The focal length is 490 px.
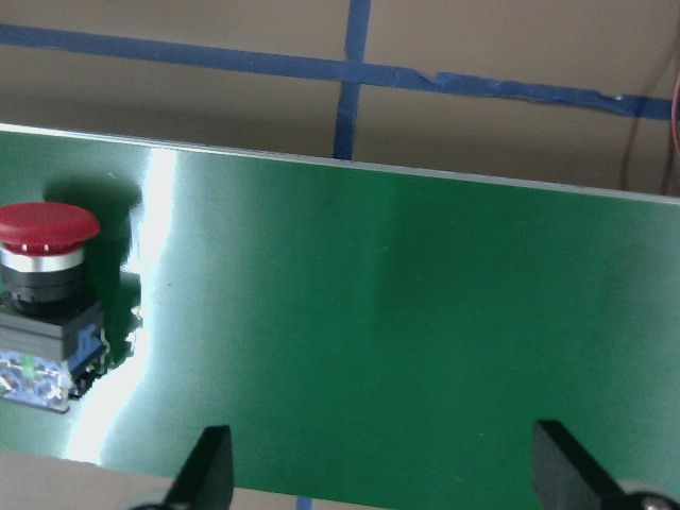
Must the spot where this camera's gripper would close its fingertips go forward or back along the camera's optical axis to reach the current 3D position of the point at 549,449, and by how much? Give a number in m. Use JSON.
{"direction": "back", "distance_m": 0.028}

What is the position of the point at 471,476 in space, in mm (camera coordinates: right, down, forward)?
(56, 96, 214)

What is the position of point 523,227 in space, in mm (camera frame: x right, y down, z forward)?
(70, -10, 191)

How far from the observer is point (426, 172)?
0.192 metres

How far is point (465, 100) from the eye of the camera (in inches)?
9.65

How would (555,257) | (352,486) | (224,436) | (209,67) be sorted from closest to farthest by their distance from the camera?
(224,436), (555,257), (352,486), (209,67)

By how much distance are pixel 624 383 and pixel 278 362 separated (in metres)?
0.142

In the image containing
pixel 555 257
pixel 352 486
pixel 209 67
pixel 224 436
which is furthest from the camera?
pixel 209 67

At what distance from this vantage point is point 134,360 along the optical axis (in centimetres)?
21.5

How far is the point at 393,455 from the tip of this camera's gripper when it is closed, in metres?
0.063

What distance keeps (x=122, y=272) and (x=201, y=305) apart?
0.117 ft

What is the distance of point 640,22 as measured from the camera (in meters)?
0.230

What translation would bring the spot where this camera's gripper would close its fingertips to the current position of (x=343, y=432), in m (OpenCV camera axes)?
(-0.011, 0.020, 0.054)

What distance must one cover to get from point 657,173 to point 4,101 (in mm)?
342

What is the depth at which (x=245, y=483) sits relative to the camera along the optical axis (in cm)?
22.3

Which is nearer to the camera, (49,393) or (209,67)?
(49,393)

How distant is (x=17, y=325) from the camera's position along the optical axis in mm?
186

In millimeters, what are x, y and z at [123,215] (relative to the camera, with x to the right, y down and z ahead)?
(-89, -16, 202)

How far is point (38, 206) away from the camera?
192 millimetres

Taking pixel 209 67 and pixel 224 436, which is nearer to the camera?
pixel 224 436

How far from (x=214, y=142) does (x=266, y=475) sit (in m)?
0.166

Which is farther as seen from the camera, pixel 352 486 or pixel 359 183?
pixel 352 486

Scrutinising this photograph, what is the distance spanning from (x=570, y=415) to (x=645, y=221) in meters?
0.084

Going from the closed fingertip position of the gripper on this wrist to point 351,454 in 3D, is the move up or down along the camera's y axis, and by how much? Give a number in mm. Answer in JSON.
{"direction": "down", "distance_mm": 29}

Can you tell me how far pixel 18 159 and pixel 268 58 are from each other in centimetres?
12.2

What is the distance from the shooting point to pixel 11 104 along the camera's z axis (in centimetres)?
26.4

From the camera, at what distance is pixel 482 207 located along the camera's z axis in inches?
7.49
